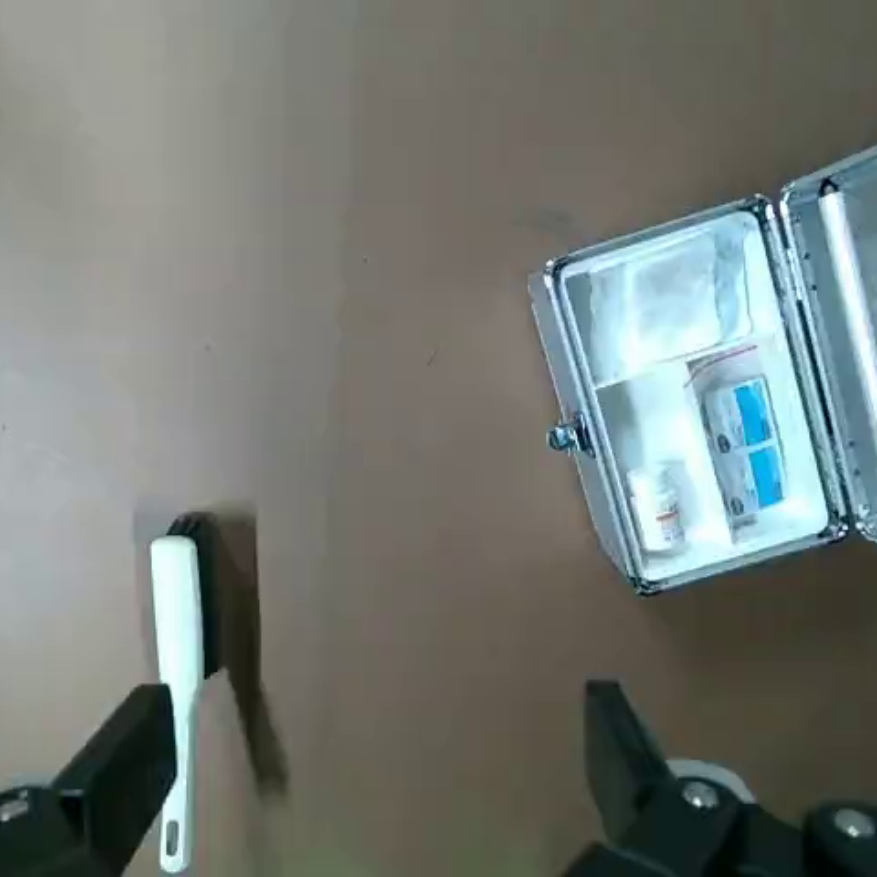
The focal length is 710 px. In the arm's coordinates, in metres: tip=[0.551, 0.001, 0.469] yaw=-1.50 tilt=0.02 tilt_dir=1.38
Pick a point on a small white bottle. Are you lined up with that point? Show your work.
Small white bottle: pixel (651, 483)
Spot straight below the gripper: (429, 446)
Gap right in the image ≈ 0.161 m
Gap up in the image ≈ -0.014 m
Image right, in the arm's axes = (cos(yaw), sin(yaw)) = (cos(-1.50), sin(-1.50)) = (0.071, -0.997)
Image up, in the arm's axes = (-sin(yaw), cos(yaw)) = (0.997, 0.071)
Move = gap right * image right + gap up * image up = 0.161 * (0.071, -0.997) + (-0.014) * (0.997, 0.071) = (-0.003, -0.162) m
Target = tip + move = (0.551, 0.001) + (-0.003, -0.162) = (0.548, -0.161) m
Length of the move = sqrt((-0.003)^2 + (-0.162)^2) = 0.162 m
Lined up (within 0.02 m)? 0.162 >= 0.02, so no
